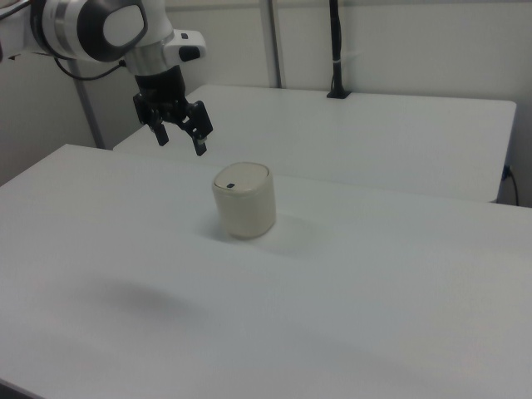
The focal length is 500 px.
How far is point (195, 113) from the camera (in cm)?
83.4
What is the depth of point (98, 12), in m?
0.657
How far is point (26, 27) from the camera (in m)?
0.702
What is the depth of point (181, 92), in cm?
84.0
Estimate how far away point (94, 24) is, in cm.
65.8
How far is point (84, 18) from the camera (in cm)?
65.3
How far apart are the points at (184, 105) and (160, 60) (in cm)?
9.3
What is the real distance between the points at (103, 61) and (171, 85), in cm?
14.0
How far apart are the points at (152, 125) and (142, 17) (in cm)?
24.0
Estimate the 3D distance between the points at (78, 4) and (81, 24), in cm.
2.7
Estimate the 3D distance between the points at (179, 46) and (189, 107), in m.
0.103
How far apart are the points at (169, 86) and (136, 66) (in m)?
0.061
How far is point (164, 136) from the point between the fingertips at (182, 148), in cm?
4.6
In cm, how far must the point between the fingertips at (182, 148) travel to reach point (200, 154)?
5.0
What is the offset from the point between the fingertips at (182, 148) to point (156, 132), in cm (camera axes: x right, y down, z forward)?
-4.7, -2.9, -0.5
